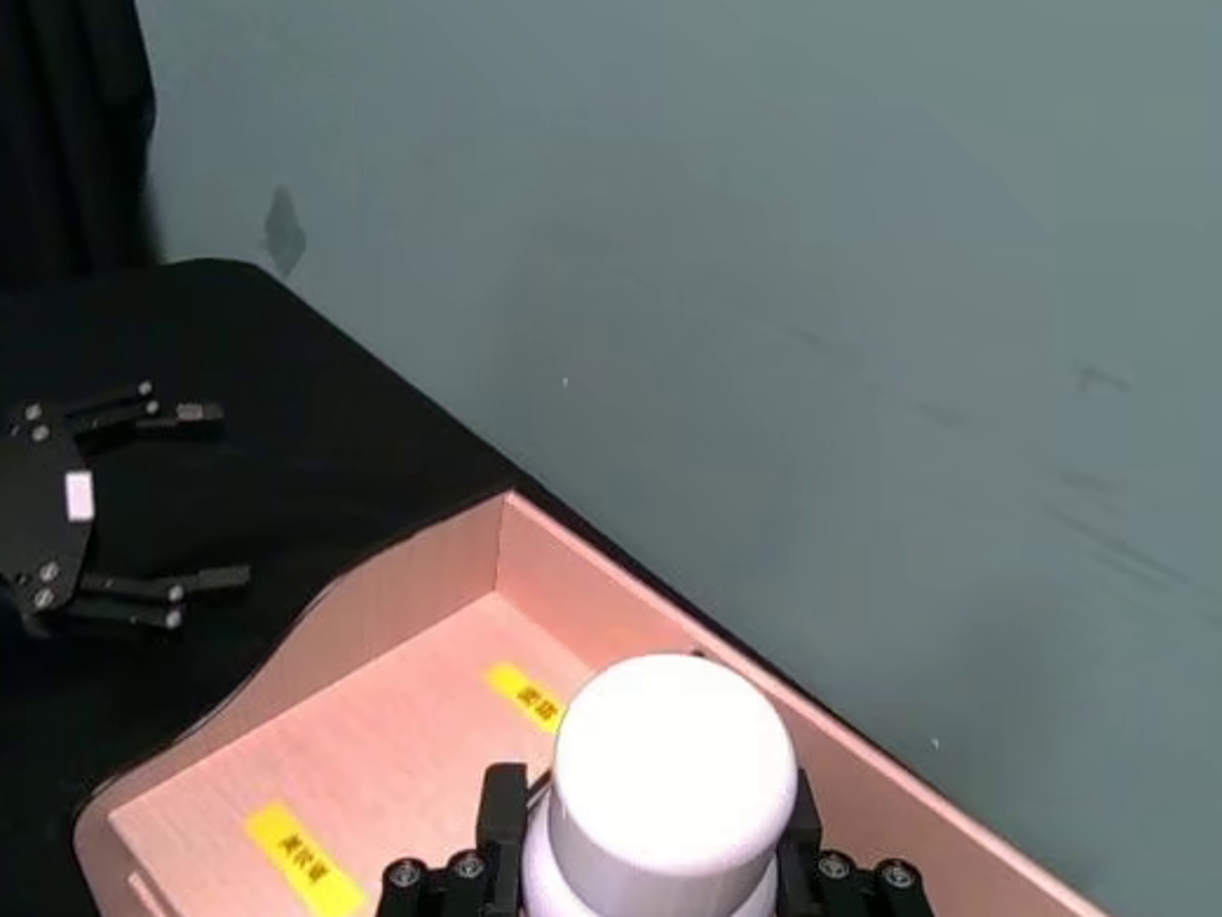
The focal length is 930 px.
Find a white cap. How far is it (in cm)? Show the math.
Pixel: (671, 782)
Edges: (554, 782), (792, 807)
Size in the image = √((792 − 554)² + (807 − 782)²) = 239 px
Actual size ≈ 3.2 cm
Depth = focal length × actual size ÷ size in the image = 930 × 3.2 ÷ 239 = 12.5 cm
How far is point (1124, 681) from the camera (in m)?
0.382
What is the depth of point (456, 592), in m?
0.386
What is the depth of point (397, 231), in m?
0.642
